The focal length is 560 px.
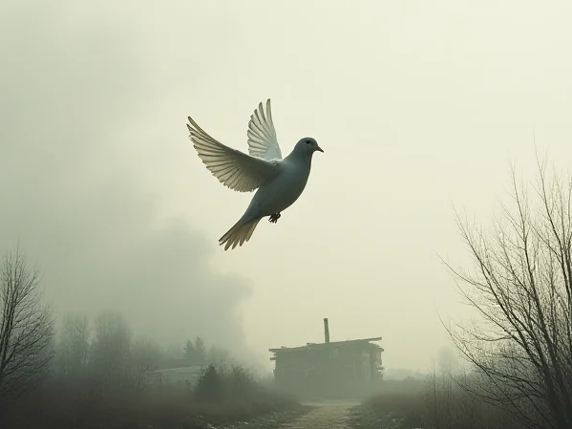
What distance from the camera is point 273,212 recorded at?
333cm

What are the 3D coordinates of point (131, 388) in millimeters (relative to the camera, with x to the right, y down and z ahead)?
(-8042, 9045, 29156)

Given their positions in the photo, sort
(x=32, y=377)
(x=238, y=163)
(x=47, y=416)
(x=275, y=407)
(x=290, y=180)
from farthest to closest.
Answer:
(x=275, y=407) > (x=32, y=377) > (x=47, y=416) > (x=238, y=163) > (x=290, y=180)

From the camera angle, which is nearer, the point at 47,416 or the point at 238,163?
the point at 238,163

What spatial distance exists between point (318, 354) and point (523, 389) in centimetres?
5220

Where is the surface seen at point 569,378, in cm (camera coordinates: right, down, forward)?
(541, 313, 1049)

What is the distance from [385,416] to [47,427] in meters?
15.4

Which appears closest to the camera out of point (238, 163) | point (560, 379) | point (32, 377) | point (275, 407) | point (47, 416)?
point (238, 163)

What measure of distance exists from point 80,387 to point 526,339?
19731mm

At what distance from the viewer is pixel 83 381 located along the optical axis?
27019 millimetres

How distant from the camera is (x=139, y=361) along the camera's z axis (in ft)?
162

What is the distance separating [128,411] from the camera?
64.2ft

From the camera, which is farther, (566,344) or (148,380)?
(148,380)

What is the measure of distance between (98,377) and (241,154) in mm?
25738

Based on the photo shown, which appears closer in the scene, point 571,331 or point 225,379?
point 571,331

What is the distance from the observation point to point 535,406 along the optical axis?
1051 cm

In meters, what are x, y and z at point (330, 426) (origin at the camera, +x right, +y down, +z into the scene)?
(1.97, 9.26, 24.24)

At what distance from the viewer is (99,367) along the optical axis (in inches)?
1503

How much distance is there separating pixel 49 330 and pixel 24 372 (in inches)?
67.2

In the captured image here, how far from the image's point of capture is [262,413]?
29488 mm

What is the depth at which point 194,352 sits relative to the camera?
69.1 meters

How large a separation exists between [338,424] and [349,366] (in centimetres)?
3634

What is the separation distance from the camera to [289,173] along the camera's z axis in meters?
3.23
